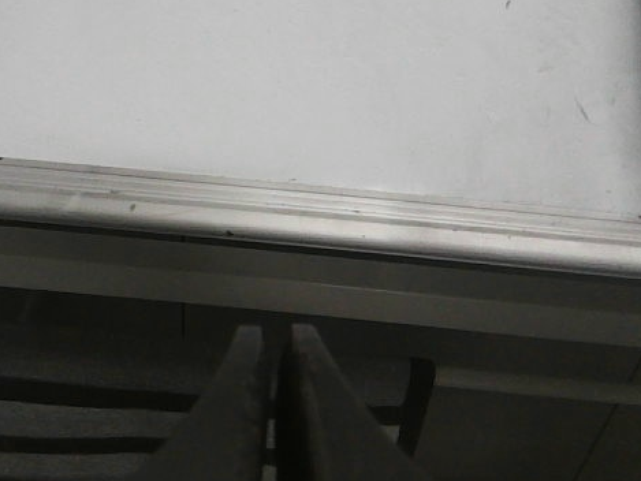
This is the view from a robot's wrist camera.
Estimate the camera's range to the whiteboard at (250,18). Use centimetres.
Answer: The depth is 22.1 cm.
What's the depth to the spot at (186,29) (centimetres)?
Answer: I'd estimate 22.1 cm.
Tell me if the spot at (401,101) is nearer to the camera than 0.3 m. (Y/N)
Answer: Y
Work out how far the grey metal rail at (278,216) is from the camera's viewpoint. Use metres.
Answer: The grey metal rail at (278,216) sits about 0.225 m away.
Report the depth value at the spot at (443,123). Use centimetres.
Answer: 22.8 cm or so.
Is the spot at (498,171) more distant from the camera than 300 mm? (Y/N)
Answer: N
